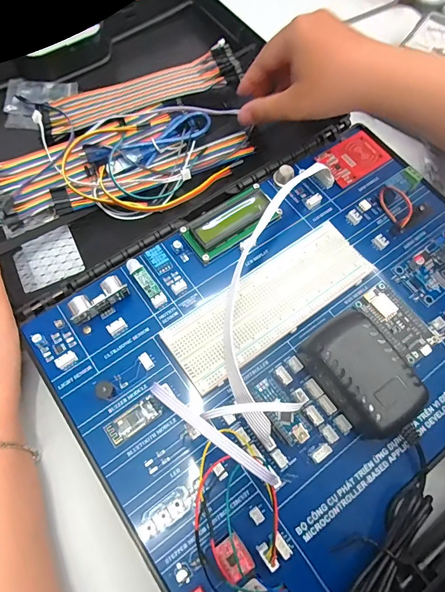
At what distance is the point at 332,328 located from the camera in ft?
0.83

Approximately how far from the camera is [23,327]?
27.8 cm

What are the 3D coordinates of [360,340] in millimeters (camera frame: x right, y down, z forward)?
(91, 29, 248)

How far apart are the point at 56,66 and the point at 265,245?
0.30 m

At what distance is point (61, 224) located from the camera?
340 millimetres

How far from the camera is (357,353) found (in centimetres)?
24.5

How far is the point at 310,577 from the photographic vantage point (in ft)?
0.75

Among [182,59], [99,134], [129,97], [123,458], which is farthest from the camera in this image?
[182,59]

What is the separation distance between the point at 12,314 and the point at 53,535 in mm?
156

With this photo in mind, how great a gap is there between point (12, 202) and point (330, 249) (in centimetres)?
27.4

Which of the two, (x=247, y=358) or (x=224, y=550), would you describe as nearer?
(x=224, y=550)

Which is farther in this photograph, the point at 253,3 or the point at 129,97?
the point at 253,3

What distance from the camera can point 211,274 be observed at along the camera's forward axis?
304 millimetres

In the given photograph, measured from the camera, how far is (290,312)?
282mm

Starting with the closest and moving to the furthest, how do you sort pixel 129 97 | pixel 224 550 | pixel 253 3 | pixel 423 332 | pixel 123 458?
pixel 224 550
pixel 123 458
pixel 423 332
pixel 129 97
pixel 253 3

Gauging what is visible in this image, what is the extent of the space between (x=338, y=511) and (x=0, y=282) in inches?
11.00

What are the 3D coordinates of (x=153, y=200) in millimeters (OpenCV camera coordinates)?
(-63, -87, 346)

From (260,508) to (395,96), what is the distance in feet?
0.95

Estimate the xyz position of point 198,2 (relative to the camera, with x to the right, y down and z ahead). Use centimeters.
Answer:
(-2.9, -35.2, 45.5)

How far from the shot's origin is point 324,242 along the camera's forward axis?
0.31 metres

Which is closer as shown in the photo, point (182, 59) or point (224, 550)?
point (224, 550)

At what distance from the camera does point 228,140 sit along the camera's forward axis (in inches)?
14.65

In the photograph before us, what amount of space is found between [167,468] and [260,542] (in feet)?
0.24
